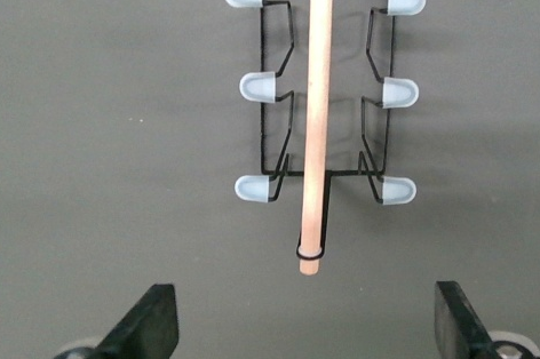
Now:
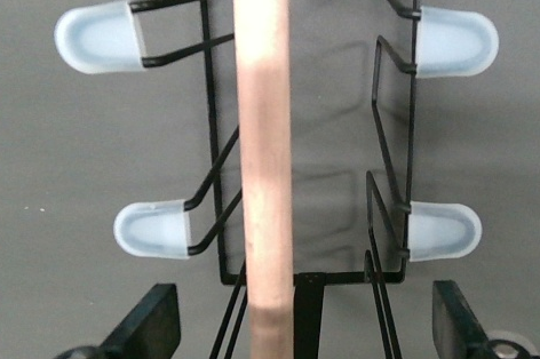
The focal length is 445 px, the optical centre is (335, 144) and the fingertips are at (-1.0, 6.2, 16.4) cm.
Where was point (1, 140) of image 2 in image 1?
[118, 70]
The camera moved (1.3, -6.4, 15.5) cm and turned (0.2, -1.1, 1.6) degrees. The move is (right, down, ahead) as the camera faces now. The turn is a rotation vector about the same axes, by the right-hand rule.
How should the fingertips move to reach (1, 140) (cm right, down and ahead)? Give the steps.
Match in image 1: (118, 70)
Lens distortion: small
Without the rotation = (118, 70) rotated by (-0.2, 1.1, -1.6) degrees = (127, 78)
Parallax in x = 127 − 1 = 126 px
Pixels from centre = 127 − 335 = -208 px
Depth = (focal length × move right − pixels from centre × move ahead) / parallax = (445 × 1.3 − (-208) × 15.5) / 126 = (578.5 − (-3224)) / 126 = 3802.5 / 126 = 30.2 cm
Right of the camera ≈ -22.9 cm
Down from the camera ≈ -0.3 cm
From the fingertips = (right, down, depth) − fingertips = (-22.9, -0.3, 30.2) − (-1.0, 6.2, 16.4) = (-21.9, -6.5, 13.8) cm
Is that point where the fingertips would close? no
